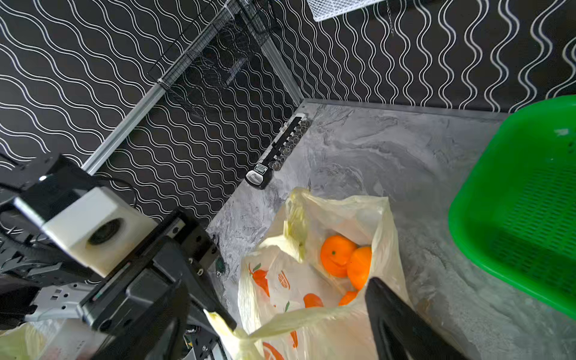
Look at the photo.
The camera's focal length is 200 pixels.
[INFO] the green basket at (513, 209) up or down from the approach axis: Down.
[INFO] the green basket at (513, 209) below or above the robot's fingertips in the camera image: Above.
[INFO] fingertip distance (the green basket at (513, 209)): 44cm.
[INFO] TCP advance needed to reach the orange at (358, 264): 18cm.
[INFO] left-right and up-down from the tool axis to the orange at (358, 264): Right by 13cm, down by 19cm.
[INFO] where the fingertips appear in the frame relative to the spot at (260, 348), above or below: Above.
